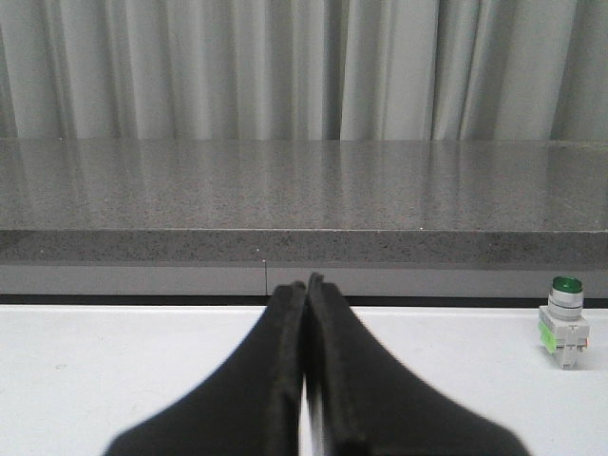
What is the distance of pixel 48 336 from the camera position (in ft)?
1.653

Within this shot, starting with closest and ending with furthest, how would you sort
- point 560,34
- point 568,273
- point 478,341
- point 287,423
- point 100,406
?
point 287,423, point 100,406, point 478,341, point 568,273, point 560,34

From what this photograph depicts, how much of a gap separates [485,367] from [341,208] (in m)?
0.251

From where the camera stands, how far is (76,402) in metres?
0.407

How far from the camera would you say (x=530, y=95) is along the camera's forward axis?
3.686 ft

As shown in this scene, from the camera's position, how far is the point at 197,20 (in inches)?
41.33

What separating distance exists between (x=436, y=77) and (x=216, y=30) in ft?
1.709

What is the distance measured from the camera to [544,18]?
105.9 cm

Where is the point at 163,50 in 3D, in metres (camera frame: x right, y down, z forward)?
(-0.335, -0.372, 1.116)

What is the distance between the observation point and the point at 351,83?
1079mm

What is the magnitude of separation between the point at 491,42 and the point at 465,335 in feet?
2.595

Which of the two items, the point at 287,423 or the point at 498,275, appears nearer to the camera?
the point at 287,423

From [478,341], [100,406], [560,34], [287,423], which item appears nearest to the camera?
[287,423]

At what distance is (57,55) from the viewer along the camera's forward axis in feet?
3.697

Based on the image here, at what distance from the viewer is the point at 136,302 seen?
1.874 feet

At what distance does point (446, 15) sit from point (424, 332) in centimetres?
80.4

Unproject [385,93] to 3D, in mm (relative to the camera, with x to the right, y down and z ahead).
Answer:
(190, -268, 1105)

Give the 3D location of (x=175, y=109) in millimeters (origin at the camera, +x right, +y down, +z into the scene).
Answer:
(-322, -241, 1162)

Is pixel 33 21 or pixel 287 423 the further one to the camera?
pixel 33 21

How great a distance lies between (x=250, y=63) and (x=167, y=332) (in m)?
0.752

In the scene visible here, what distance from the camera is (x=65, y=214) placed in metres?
0.595

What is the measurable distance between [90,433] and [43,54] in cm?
103.8

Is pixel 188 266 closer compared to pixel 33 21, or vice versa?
pixel 188 266
